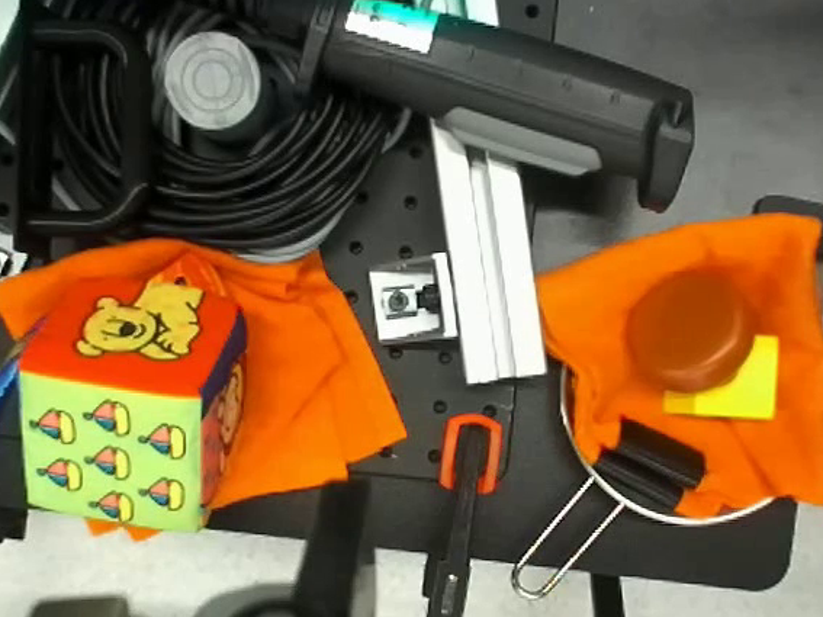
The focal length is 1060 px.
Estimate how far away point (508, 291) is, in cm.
51.2
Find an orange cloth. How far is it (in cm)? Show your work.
Location: (775, 459)
Edge pixels: (675, 228), (705, 515)
Apparent span = √((705 - 675)² + (515 - 228)²) = 289 px
Physical span ≈ 14.7 cm
Distance = focal length × physical span / apparent span = 1060 × 14.7 / 289 = 53.9 cm
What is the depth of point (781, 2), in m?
0.550
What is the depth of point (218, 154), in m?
0.512
